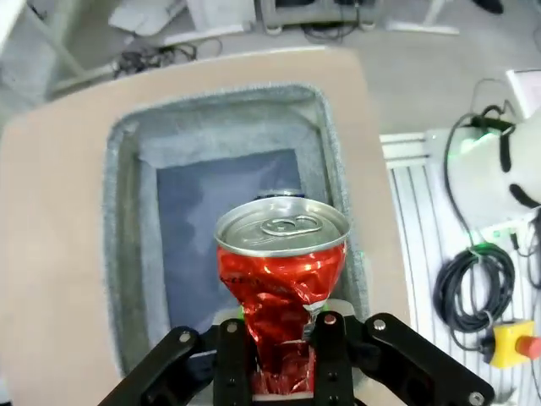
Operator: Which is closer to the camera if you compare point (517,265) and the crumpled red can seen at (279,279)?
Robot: The crumpled red can seen at (279,279).
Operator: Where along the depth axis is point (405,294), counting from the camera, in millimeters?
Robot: 311 millimeters.
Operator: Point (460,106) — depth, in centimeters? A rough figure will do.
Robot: 122 centimeters.
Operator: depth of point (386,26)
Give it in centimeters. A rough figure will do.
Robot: 133 centimeters.
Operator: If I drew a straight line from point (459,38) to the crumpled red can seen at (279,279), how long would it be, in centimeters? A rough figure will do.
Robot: 188 centimeters.
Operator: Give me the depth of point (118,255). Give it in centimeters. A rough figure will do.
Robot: 27 centimeters.
